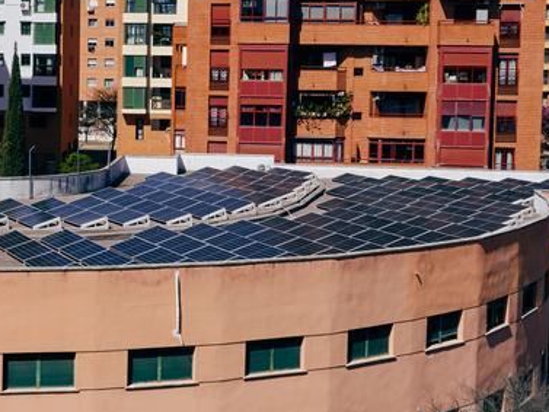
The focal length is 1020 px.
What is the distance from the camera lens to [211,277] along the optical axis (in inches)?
1105

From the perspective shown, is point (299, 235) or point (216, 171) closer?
point (299, 235)

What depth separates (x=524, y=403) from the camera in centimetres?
3269

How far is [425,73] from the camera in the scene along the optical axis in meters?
65.9

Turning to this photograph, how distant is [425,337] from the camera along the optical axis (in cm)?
3287

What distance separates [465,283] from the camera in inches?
1325

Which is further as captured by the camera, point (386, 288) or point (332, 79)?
point (332, 79)

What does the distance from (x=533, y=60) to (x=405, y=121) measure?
8101mm

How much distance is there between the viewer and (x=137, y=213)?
36.5m

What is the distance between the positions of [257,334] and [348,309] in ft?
9.93

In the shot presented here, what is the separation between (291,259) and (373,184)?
62.9 feet

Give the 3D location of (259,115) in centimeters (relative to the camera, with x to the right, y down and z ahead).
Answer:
(-97, -562, 6468)

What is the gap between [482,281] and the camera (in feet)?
113

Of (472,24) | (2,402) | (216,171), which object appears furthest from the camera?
(472,24)

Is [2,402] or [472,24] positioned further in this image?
[472,24]

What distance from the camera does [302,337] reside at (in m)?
29.8

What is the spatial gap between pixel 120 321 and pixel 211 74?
39.0m

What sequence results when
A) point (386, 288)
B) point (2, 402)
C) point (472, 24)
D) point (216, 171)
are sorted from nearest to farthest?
point (2, 402), point (386, 288), point (216, 171), point (472, 24)

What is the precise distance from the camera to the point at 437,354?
109 ft

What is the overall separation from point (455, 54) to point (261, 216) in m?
31.0

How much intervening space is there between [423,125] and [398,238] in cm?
3373

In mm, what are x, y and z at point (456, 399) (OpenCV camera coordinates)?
(5378, 5922, 34075)

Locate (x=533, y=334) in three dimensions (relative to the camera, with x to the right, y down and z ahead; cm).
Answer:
(881, 443, 3937)
